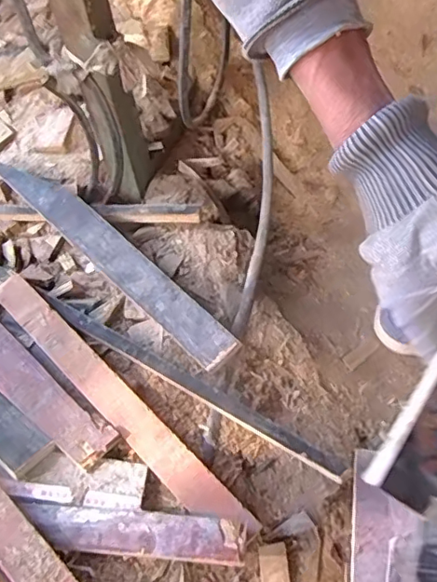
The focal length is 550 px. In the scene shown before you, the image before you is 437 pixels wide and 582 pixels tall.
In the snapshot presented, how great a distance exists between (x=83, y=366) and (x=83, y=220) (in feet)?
0.622

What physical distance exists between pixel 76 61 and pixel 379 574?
1.858ft

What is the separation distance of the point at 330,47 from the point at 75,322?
0.438 m

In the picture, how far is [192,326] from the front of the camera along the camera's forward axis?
59.8 centimetres

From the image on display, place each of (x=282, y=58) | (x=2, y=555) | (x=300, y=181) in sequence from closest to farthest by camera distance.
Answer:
(x=282, y=58) → (x=2, y=555) → (x=300, y=181)

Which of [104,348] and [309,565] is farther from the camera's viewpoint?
[104,348]

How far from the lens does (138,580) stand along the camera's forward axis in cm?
48.2

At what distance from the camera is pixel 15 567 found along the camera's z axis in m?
0.455

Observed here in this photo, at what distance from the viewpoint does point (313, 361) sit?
0.629 meters

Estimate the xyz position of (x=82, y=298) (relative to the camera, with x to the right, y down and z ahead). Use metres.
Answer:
(-0.163, 0.009, 0.655)

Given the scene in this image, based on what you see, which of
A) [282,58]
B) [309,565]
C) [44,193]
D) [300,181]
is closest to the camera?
[282,58]

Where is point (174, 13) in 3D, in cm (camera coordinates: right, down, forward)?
(-7.0, -44.6, 87.0)

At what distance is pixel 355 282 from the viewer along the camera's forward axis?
744 millimetres

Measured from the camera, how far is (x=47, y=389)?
559 mm

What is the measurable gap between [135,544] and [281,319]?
0.288 meters

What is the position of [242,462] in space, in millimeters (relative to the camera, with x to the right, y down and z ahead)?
(24, 171, 554)

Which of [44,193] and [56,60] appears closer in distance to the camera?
[56,60]

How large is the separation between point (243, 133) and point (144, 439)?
0.514m

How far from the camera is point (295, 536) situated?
1.700ft

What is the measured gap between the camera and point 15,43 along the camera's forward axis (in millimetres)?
858

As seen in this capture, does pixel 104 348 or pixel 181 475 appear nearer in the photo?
pixel 181 475

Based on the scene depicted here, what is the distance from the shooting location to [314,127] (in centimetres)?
90.2

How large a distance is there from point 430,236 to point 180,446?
1.144 feet
